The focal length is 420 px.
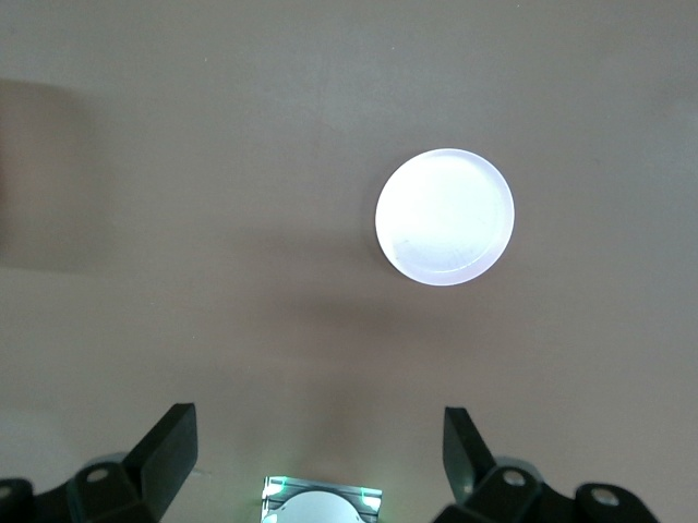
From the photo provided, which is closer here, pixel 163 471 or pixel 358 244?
pixel 163 471

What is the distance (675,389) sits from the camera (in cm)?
63.9

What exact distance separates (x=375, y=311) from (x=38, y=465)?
2.066 ft

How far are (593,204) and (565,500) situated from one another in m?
0.566

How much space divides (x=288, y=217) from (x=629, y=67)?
0.483 m

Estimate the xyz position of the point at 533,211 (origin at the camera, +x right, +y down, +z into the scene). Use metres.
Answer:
(0.251, -0.071, 0.580)

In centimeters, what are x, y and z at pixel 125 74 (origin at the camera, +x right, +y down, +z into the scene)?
(-29.7, -24.8, 55.0)

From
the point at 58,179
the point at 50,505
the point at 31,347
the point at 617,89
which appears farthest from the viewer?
the point at 31,347

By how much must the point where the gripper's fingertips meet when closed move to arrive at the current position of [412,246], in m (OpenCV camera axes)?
(0.096, -0.083, 0.430)

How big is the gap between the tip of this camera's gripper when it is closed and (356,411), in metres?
0.528

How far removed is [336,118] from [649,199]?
44.0cm

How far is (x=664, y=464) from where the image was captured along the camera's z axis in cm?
67.1

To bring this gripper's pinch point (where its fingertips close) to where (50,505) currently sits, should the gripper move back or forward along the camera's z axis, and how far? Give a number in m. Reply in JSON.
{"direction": "back", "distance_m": 0.062}

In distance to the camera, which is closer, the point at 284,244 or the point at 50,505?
the point at 50,505

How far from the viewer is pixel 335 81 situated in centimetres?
54.6

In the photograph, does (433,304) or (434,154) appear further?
(433,304)

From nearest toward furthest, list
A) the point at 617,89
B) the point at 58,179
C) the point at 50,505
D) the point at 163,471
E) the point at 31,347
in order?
1. the point at 50,505
2. the point at 163,471
3. the point at 617,89
4. the point at 58,179
5. the point at 31,347

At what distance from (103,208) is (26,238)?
12.7 centimetres

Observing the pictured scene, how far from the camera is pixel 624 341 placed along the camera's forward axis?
2.042 ft

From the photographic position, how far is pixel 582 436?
663 millimetres

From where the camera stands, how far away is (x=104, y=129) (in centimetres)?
56.8

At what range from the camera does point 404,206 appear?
57.9 cm

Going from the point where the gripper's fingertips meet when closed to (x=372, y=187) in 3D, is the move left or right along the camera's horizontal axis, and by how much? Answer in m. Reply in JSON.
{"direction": "right", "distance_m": 0.039}

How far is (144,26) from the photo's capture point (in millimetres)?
535

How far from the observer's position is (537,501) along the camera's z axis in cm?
9.8

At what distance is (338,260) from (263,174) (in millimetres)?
158

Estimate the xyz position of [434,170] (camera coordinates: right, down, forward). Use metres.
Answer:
(0.111, -0.124, 0.565)
